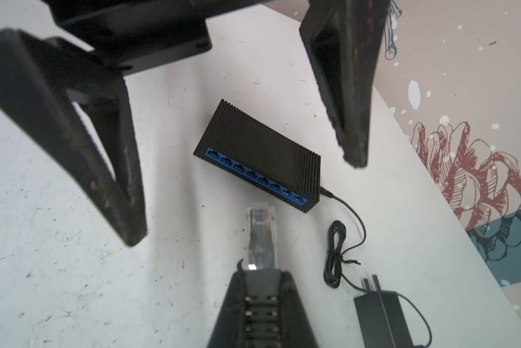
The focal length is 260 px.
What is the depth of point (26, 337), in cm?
14.2
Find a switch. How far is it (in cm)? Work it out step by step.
Pixel: (258, 155)
Edge pixels: (207, 127), (320, 186)
Apparent size = sqrt((320 - 207)**2 + (186 - 127)**2) = 127 px
Physical size ~ 14.0 cm
Distance from the camera = focal length * physical size / apparent size = 260 * 14.0 / 127 = 28.7 cm
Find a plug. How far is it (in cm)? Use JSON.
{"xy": [259, 229], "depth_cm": 9.5}
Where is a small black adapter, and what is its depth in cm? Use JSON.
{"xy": [385, 325], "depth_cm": 21.9}
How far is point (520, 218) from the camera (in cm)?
41.5
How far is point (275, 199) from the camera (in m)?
0.282
